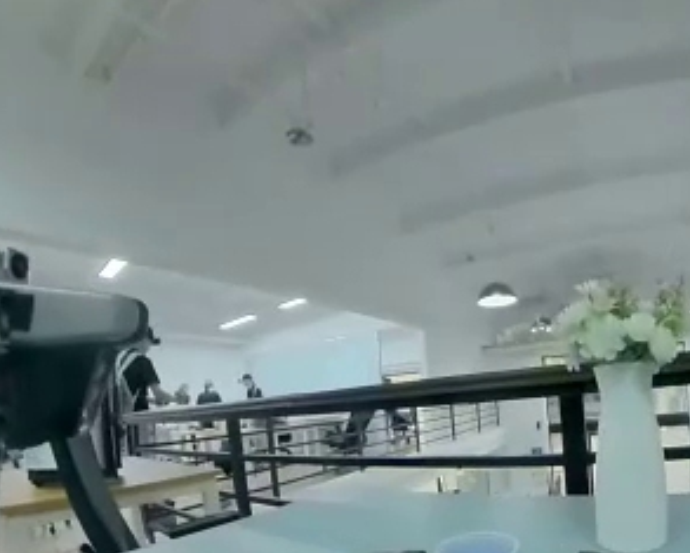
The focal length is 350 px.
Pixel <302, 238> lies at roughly 4.80 m from the camera.
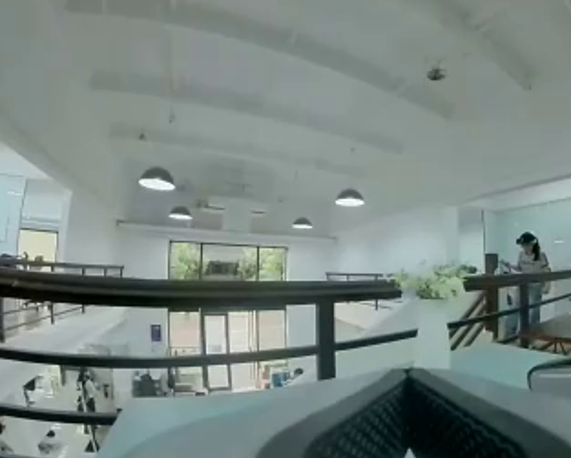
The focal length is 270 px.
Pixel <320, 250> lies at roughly 6.78 m from the camera.
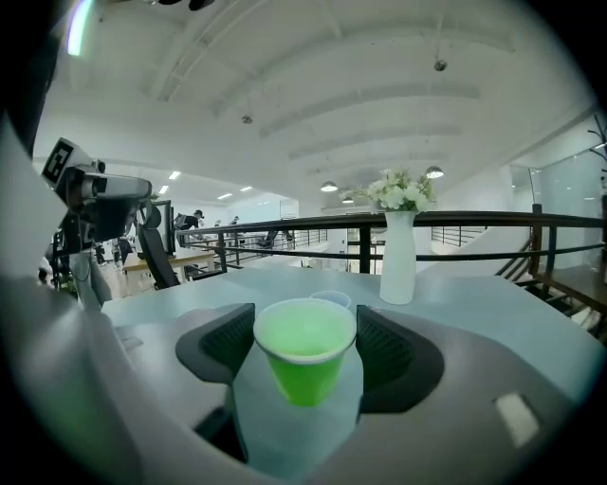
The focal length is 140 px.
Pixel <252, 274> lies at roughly 0.66 m from the camera.
